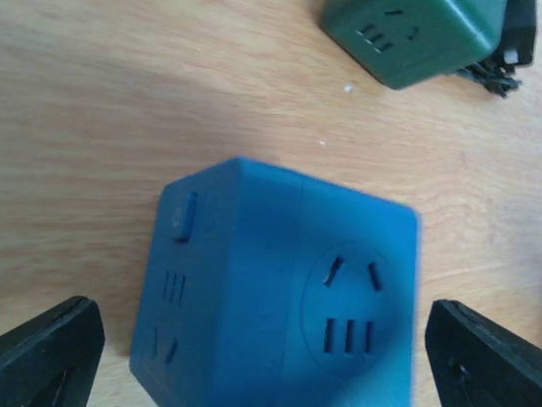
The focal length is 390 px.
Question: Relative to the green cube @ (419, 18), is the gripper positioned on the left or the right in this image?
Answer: Left.

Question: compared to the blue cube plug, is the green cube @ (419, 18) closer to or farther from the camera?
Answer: Farther.

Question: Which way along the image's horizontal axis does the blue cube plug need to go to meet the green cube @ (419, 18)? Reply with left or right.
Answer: Right.

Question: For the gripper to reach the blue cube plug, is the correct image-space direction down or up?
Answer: Up.

